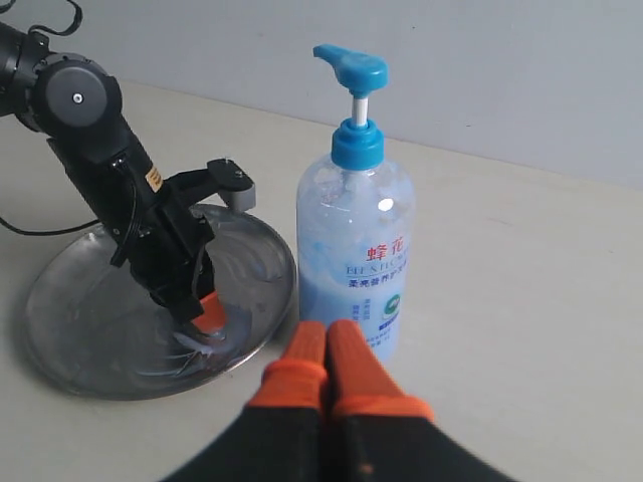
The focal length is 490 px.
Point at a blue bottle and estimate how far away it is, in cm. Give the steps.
Position in the image: (356, 196)
Edge pixels: (298, 196), (414, 209)
Apparent size = sqrt((414 - 298)^2 + (209 - 196)^2) = 117 px
Actual size: about 8.6 cm
Distance from the camera = focal length * actual size / apparent size = 490 * 8.6 / 117 = 36.0 cm
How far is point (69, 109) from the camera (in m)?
0.320
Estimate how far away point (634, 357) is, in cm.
44.6
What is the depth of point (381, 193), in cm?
34.2
